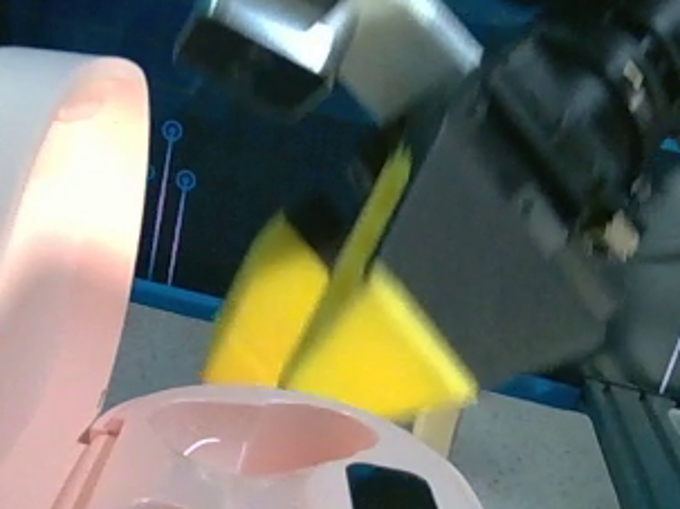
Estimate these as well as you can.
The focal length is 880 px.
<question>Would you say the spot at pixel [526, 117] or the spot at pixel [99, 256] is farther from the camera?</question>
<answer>the spot at pixel [526, 117]</answer>
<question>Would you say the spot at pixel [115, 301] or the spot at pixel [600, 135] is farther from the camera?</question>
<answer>the spot at pixel [600, 135]</answer>
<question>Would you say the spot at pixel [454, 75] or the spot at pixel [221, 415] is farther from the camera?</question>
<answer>the spot at pixel [454, 75]</answer>
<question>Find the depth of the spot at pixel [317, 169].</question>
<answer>approximately 72.7 centimetres</answer>
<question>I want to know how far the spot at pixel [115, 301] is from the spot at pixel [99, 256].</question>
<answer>approximately 0.7 centimetres</answer>
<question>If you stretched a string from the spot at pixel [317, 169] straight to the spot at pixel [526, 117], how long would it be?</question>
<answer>approximately 52.9 centimetres</answer>
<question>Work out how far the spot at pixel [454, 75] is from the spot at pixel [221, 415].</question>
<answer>approximately 16.8 centimetres</answer>
